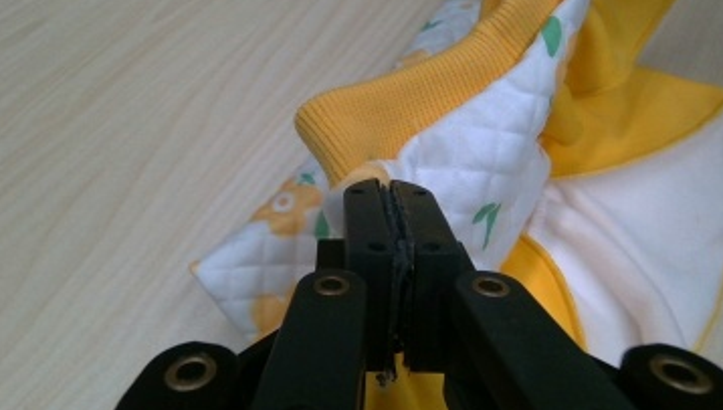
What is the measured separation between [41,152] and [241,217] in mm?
109

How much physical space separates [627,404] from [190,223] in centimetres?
17.9

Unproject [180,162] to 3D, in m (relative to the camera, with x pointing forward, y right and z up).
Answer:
(0.207, -0.087, 0.020)

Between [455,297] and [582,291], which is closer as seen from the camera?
[455,297]

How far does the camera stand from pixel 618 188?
8.09 inches

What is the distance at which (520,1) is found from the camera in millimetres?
113

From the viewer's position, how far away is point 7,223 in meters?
0.192

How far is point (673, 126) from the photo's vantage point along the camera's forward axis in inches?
8.52

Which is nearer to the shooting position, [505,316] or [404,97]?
[505,316]

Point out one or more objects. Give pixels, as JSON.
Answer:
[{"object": "ribbed orange band", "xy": [425, 91]}]

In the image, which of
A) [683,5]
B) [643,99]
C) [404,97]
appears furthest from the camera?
[683,5]

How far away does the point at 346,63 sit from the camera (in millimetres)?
237

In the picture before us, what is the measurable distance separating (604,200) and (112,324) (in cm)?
21.9

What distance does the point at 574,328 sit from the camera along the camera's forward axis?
174 millimetres

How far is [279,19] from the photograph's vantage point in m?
0.252

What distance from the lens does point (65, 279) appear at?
0.181m

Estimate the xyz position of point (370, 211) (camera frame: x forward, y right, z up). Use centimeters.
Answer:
(9.0, 0.2, -0.1)

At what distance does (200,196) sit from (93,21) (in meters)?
0.143
